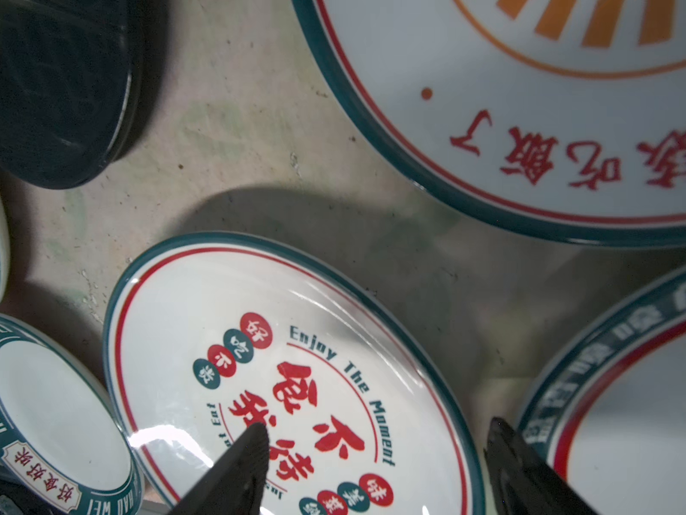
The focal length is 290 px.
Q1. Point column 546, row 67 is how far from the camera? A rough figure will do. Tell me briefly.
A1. About 3 inches.

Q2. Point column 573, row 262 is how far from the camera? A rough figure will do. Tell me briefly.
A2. About 3 inches.

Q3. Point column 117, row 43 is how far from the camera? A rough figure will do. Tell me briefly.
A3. About 5 inches.

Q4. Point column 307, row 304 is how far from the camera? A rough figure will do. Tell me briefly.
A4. About 5 inches.

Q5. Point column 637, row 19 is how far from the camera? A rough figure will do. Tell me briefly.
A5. About 3 inches.

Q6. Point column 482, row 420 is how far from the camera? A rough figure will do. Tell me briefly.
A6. About 5 inches.

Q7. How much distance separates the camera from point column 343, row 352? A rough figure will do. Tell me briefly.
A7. Approximately 5 inches.

